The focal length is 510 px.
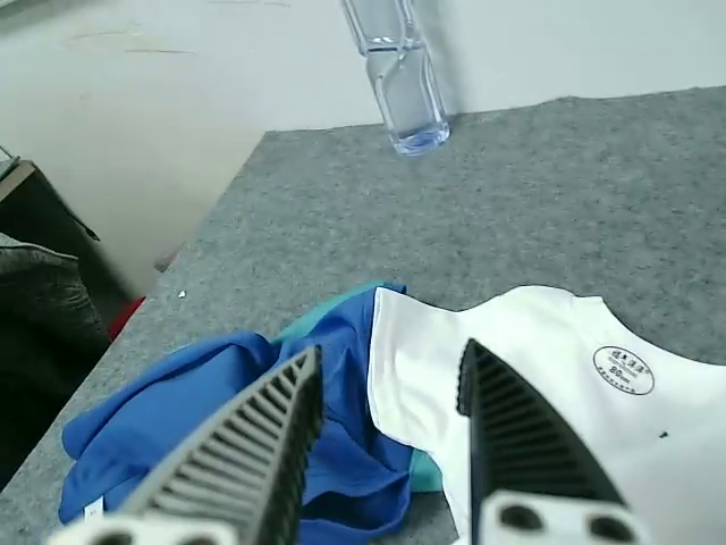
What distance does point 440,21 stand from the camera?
0.50 metres

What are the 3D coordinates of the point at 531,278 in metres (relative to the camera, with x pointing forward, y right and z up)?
(0.379, 0.126, -0.004)

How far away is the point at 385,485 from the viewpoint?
27.8cm

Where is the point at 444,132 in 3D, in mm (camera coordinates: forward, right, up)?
(535, 87, 147)

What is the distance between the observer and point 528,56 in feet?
1.60

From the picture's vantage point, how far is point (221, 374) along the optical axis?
0.34 m

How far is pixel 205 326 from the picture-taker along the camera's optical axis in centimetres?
47.0

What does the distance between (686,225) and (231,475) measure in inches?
15.04

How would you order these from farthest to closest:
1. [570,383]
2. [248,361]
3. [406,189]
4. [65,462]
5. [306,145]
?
[306,145] → [406,189] → [65,462] → [248,361] → [570,383]

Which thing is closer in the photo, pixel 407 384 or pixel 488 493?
pixel 488 493

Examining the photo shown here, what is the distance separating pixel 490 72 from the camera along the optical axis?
51.4cm

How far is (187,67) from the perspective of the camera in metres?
0.66

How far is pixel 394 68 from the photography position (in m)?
0.49

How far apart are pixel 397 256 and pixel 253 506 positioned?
0.37 m

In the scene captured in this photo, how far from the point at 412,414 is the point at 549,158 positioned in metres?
0.28

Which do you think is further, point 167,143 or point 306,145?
point 167,143

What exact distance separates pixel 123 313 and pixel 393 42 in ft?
3.06

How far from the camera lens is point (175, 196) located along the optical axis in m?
0.87

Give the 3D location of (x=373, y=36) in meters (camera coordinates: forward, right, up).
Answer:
(0.474, 0.012, 0.218)

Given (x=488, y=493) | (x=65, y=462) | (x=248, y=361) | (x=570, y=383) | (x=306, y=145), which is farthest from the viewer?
(x=306, y=145)

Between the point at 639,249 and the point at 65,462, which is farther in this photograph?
the point at 65,462

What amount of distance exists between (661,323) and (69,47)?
2.571 feet

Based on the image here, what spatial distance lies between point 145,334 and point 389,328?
0.28m
